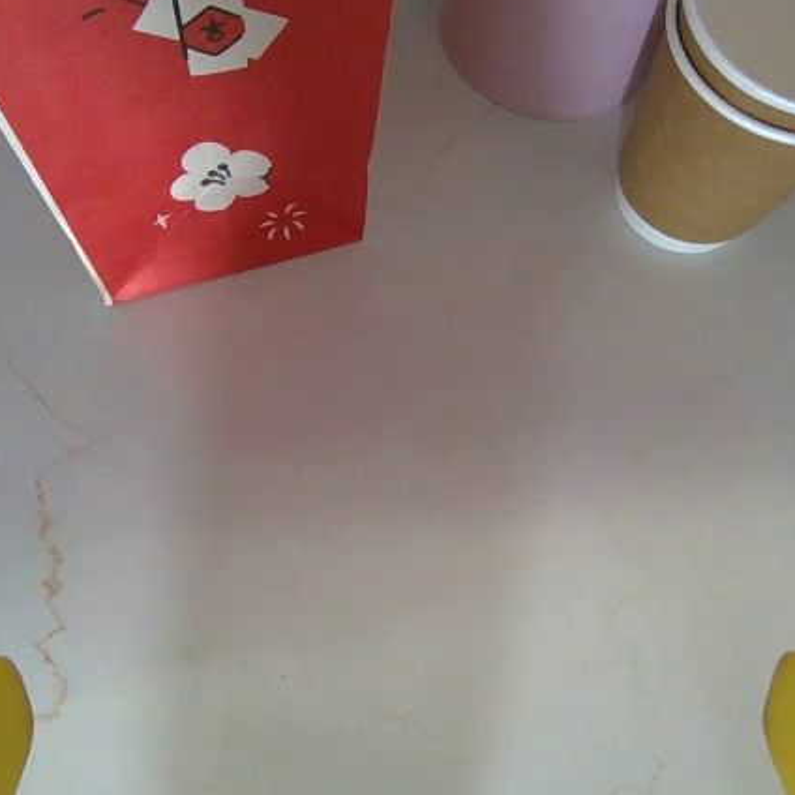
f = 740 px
<question>Would someone who claims the lidless tan paper cup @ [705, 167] lies left of the image centre be mistaken?</question>
<answer>Yes</answer>
<question>If this photo were printed across a two-page spread, which page would the lidless tan paper cup be on, right or left?</question>
<answer>Right</answer>
